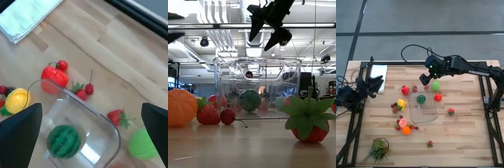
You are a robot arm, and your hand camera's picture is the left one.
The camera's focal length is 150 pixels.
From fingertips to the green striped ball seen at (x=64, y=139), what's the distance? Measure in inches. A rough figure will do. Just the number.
7

